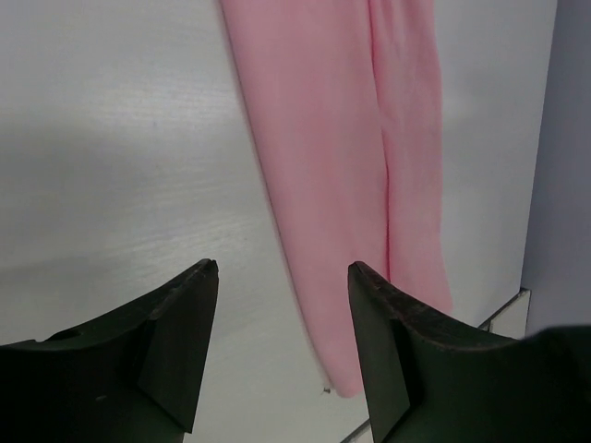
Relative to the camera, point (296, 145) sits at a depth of 247 millimeters.
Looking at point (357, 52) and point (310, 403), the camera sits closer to point (357, 52).
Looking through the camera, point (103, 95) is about 168 millimeters away.
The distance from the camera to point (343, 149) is 278 millimeters.
